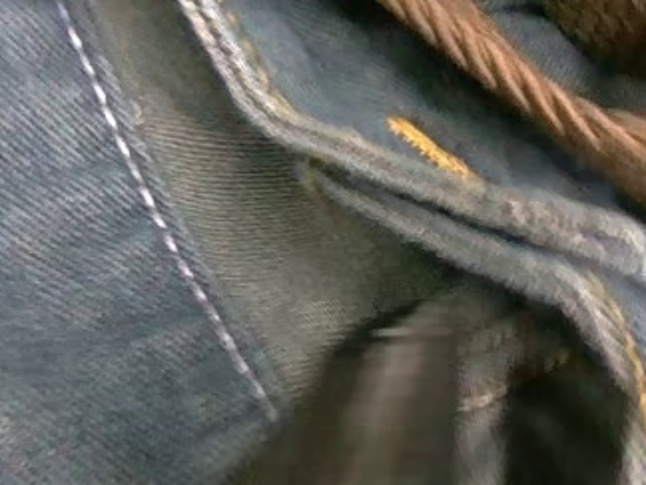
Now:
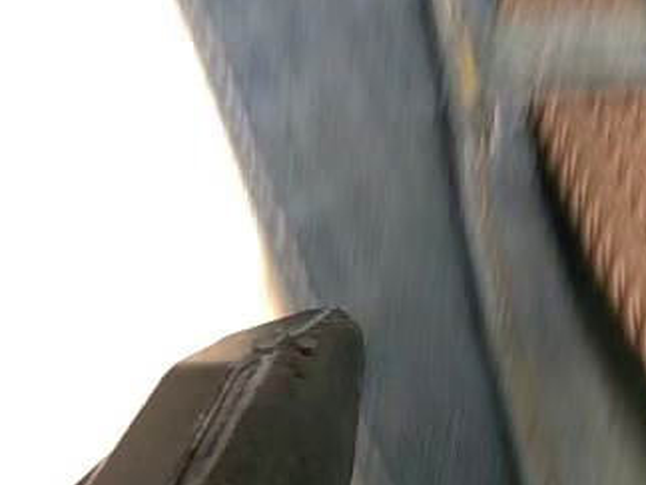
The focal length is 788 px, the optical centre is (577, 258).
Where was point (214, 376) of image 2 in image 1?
on the gripper
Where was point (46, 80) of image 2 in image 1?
out of view
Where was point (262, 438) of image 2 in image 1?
on the gripper
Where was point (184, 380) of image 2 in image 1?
on the gripper
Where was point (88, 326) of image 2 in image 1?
out of view
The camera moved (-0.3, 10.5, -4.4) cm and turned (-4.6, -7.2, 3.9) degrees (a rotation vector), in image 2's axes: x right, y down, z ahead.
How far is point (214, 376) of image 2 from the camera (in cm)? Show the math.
Same point in image 1: it moves with the camera, so can't triangulate
Depth ≈ 7.0 cm
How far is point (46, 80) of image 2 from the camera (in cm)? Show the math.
Same point in image 1: out of view, so can't triangulate
Depth ≈ 13.6 cm
